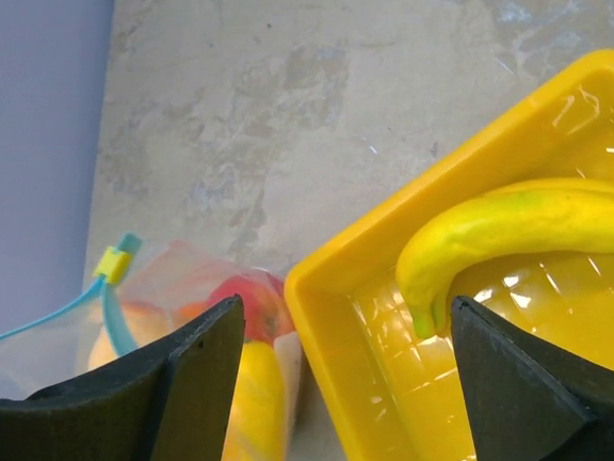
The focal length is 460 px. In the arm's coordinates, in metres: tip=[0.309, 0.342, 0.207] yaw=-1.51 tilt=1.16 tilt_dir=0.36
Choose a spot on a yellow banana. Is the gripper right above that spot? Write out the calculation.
Yellow banana: pixel (534, 220)
Where the gripper would land: (511, 337)
Offset right in the image ≈ 0.036 m
Offset up in the image ≈ 0.055 m
Image right, in the arm's axes = (cos(yaw), sin(yaw)) = (cos(-1.51), sin(-1.51)) = (0.061, -0.998)
Image up, in the arm's axes = (-sin(yaw), cos(yaw)) = (0.998, 0.061)
Move = offset right × image right + offset up × image up = 0.036 × (0.061, -0.998) + 0.055 × (0.998, 0.061) = (0.057, -0.033) m
New position = tip + move = (0.309, 0.342) + (0.057, -0.033) = (0.366, 0.309) m
Distance to move = √(0.057² + (-0.033)²) = 0.066 m
Lined up (within 0.02 m)? 0.066 ≥ 0.02, so no
